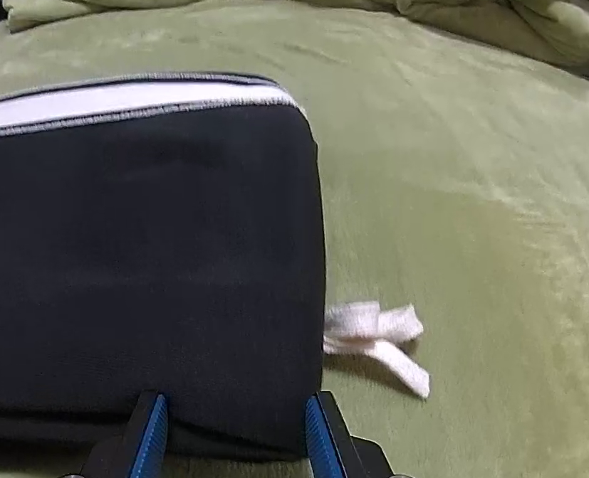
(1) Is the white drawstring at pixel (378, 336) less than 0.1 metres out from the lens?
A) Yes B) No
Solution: B)
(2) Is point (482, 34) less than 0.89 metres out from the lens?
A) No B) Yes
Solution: B)
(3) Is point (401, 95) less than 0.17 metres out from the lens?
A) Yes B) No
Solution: B)
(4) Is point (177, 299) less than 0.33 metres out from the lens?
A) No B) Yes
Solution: B)
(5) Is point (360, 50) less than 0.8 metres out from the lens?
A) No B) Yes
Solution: B)
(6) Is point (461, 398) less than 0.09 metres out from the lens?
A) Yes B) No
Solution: B)
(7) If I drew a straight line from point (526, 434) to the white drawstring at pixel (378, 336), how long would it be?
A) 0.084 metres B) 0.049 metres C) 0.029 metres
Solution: A)
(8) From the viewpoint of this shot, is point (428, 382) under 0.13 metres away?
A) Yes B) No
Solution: B)
